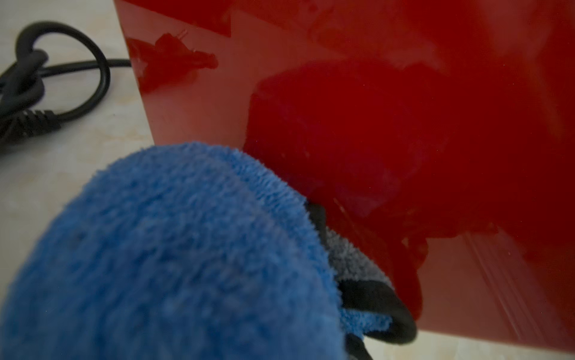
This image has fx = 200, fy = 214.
From the lens, the glossy red coffee machine at x=373, y=125 is about 2.3 inches away.
Relative to the camera, the spot at pixel x=89, y=82 sits at a depth of 7.1 inches.
Of the spot at pixel x=302, y=115 and the spot at pixel x=127, y=74, the shallower in depth is the spot at pixel x=302, y=115.
The spot at pixel x=61, y=88 is at a depth of 6.8 inches.
From the lens, the spot at pixel x=439, y=349 is about 7.1 inches away.
Seen from the camera, the spot at pixel x=49, y=60 lies at a depth of 7.0 inches.
